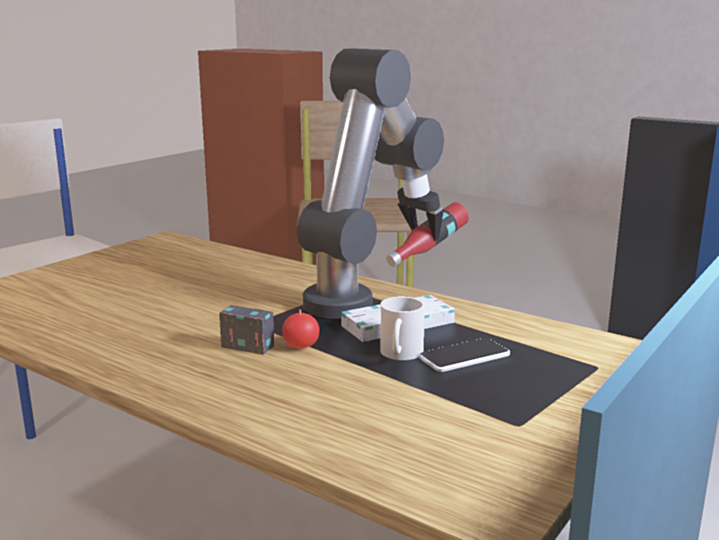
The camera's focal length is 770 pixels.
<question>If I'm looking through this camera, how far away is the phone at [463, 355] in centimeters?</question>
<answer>135 centimetres.</answer>
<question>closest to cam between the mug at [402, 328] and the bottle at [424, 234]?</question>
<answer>The mug.</answer>
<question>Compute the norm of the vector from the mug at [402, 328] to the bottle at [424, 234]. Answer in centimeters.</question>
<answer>45 centimetres.</answer>
